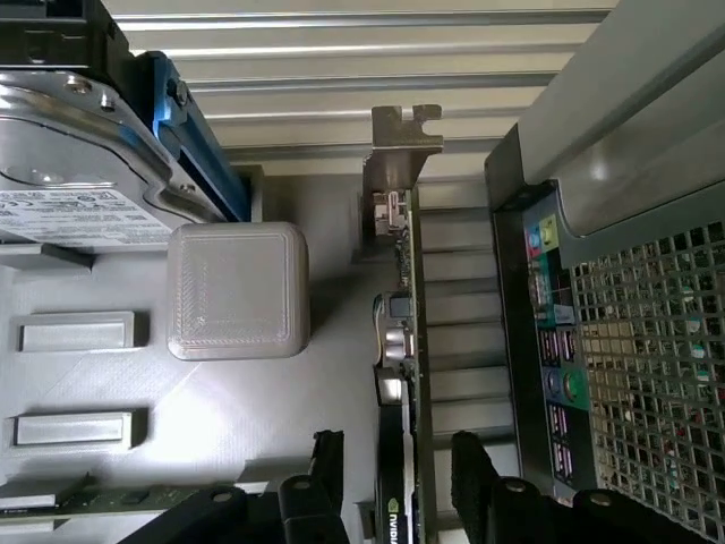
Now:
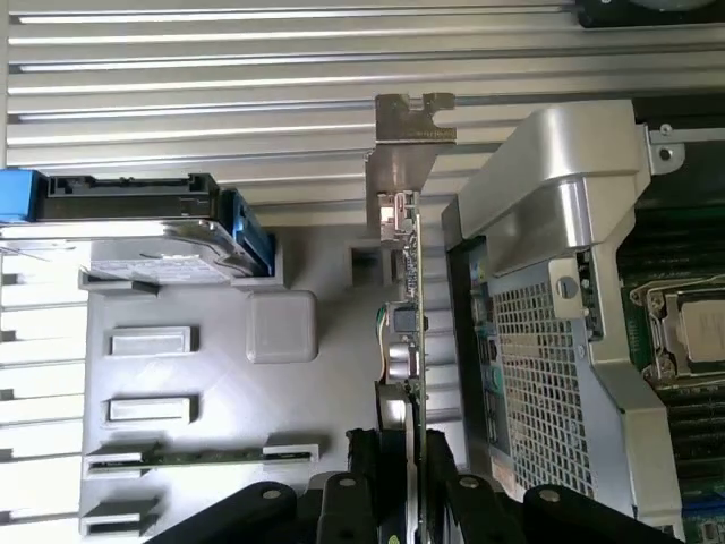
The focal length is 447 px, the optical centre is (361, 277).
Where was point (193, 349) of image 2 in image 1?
[138, 343]
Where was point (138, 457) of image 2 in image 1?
[52, 501]
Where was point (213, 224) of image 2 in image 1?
[106, 95]
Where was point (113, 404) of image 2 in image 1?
[23, 421]
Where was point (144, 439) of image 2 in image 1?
[69, 470]
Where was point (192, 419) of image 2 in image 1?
[135, 443]
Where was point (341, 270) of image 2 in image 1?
[347, 235]
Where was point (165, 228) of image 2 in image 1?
[8, 94]
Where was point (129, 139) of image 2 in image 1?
hidden
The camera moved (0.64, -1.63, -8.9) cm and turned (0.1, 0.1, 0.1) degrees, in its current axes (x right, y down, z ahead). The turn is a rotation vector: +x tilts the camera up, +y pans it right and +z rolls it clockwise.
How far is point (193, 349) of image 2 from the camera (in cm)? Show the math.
Same point in image 1: (138, 343)
Lens distortion: small
With the camera's turn undone = (138, 343) rotated by (-0.1, -0.1, -0.1) degrees = (137, 344)
Shift in x = 137 - 193 = -56 px
Pixels from centre = 137 - 361 = -224 px
Depth = (focal length * move right - pixels from centre * move ahead) / shift = (447 * 0.64 - (-224) * (-8.9)) / (-56) = (286.08 - 1993.6) / (-56) = -1707.52 / (-56) = 30.5 cm
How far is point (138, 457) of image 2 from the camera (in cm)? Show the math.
Same point in image 1: (52, 501)
Lens distortion: small
With the camera's turn undone = (52, 501) rotated by (-0.1, -0.1, -0.1) degrees = (51, 503)
Shift in x = 51 - 138 = -87 px
Pixels from centre = 51 - 361 = -310 px
Depth = (focal length * move right - pixels from centre * move ahead) / shift = (447 * 0.64 - (-310) * (-8.9)) / (-87) = (286.08 - 2759) / (-87) = -2472.92 / (-87) = 28.4 cm
